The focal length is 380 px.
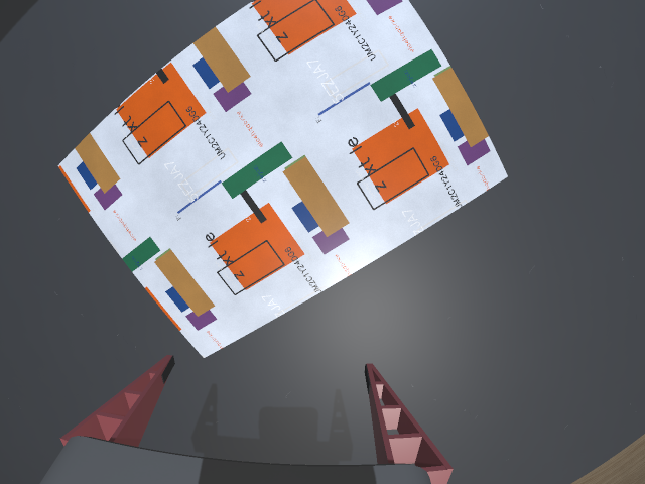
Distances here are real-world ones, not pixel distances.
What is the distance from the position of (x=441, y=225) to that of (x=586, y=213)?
14.2 cm

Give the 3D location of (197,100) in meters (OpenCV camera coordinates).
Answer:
(-0.089, -0.101, 0.251)

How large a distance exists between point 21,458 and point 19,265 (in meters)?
0.360

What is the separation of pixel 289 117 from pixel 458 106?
122 mm

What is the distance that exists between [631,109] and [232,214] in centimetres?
36.1

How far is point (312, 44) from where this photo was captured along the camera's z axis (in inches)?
9.49

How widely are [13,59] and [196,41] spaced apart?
0.581 ft

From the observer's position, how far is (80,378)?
329 mm

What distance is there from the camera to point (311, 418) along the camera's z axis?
1.126 feet

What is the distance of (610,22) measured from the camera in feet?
0.752

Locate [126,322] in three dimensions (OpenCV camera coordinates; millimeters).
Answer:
(-175, 72, 307)

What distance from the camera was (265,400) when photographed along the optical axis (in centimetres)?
33.5

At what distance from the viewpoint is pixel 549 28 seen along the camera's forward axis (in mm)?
235

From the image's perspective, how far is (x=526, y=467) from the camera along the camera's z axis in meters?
0.389

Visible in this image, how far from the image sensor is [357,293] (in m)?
0.301

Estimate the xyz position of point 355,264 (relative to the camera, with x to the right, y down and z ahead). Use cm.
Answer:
(2.5, 1.7, 29.3)

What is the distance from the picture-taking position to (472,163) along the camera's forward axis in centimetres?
27.0
